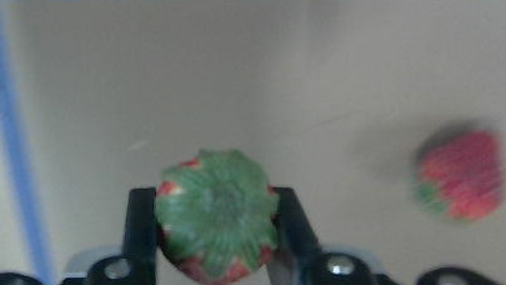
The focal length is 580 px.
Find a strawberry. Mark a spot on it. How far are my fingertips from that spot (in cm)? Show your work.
Where the fingertips would meet: at (212, 223), depth ≈ 15.9 cm
Strawberry: at (215, 198), depth ≈ 13.2 cm
Forward = object depth − fingertip depth = 13.2 − 15.9 = -2.7 cm
Right of the fingertips ≈ -0.1 cm
Down from the fingertips ≈ -1.2 cm
Total distance = √(forward² + right² + down²) = √((-2.7)² + (-0.1)² + (-1.2)²) = 3.0 cm
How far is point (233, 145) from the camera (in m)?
0.234
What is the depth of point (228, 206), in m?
0.131
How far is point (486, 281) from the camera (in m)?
0.105
